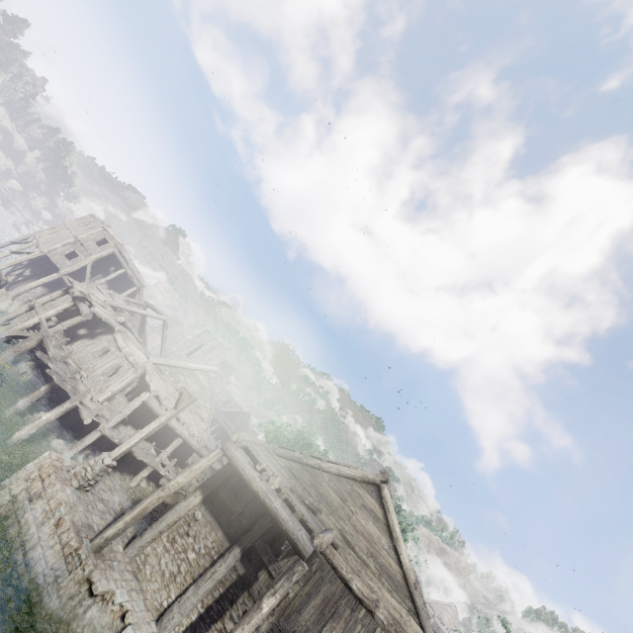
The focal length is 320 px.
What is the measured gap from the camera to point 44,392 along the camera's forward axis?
49.4 ft

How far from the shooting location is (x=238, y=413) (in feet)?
163

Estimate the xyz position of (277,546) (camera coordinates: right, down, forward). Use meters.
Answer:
(-1.85, 10.90, 15.00)

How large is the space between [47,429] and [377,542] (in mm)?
16245

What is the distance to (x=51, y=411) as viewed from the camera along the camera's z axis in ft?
44.9

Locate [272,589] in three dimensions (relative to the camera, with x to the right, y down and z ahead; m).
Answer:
(-1.24, 7.69, 8.90)

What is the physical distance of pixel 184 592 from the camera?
10438mm

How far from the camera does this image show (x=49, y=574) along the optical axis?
8.80m

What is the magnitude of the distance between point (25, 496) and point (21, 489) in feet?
1.07

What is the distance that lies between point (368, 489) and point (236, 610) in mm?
5765

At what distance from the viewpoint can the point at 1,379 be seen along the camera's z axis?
15781 mm

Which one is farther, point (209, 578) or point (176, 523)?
point (176, 523)

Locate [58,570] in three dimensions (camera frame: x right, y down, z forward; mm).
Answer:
(-7206, 7095, 8852)

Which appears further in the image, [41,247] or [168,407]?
[41,247]

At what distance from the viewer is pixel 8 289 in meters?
28.9

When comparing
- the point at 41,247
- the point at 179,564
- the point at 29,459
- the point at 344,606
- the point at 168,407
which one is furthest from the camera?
the point at 41,247

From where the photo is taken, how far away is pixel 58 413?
13.8m

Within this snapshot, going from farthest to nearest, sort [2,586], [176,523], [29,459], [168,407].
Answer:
[168,407] > [29,459] > [176,523] > [2,586]

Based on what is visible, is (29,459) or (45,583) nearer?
(45,583)

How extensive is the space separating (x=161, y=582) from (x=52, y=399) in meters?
11.8

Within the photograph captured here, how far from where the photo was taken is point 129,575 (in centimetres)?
1049

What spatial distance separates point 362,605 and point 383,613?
2.18 feet

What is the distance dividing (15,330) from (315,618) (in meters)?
21.7
